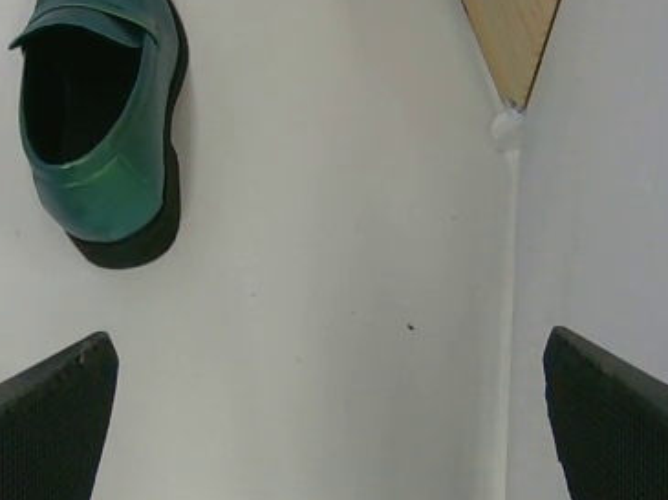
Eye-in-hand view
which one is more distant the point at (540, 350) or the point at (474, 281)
the point at (474, 281)
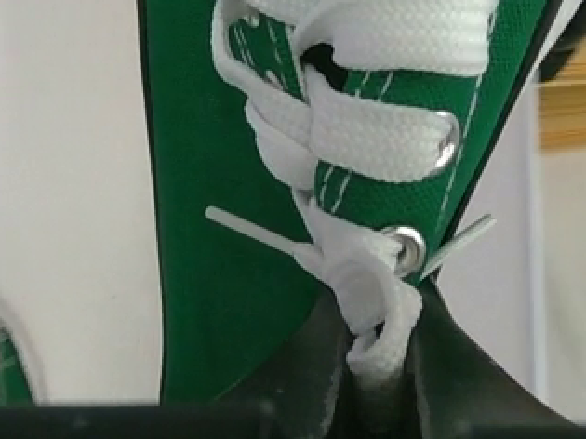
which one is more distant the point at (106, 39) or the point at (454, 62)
the point at (106, 39)
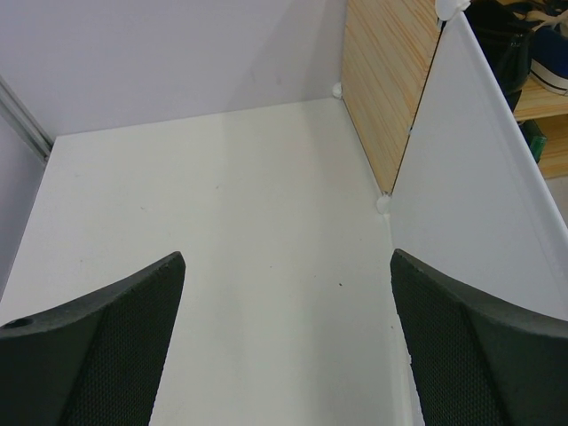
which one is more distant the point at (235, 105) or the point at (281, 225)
the point at (235, 105)
